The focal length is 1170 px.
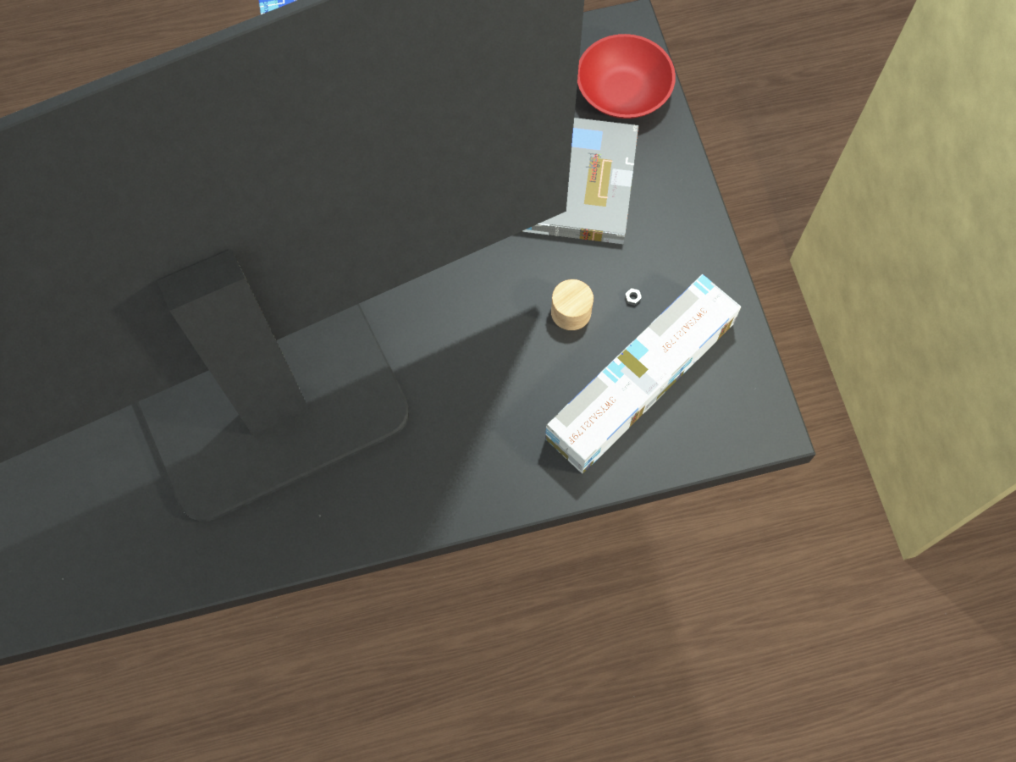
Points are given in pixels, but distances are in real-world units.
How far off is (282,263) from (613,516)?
1083 mm

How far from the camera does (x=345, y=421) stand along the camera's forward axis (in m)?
1.049

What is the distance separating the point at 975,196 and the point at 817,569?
69.2 centimetres

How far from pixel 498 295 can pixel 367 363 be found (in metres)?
0.140

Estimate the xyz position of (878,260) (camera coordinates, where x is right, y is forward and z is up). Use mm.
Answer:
(523, 1651, 170)

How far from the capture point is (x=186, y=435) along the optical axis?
104.5 centimetres

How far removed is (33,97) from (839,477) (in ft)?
5.145

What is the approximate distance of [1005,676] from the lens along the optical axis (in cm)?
175.7

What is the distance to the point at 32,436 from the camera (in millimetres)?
914

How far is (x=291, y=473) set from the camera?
1.032 m

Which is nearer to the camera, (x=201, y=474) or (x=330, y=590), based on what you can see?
(x=201, y=474)

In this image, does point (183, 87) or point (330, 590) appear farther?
point (330, 590)

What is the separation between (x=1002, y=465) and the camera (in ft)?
4.707

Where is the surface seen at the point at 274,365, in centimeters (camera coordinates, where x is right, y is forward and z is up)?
(-18.8, 94.1, 1.3)

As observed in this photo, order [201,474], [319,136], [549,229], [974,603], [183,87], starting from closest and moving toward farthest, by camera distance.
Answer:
[183,87] < [319,136] < [201,474] < [549,229] < [974,603]

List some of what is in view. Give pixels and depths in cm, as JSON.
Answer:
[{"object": "bowl", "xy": [626, 75], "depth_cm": 118.6}, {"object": "box", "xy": [641, 373], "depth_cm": 103.0}]

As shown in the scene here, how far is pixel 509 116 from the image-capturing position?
2.719ft

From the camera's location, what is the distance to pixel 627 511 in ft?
6.067
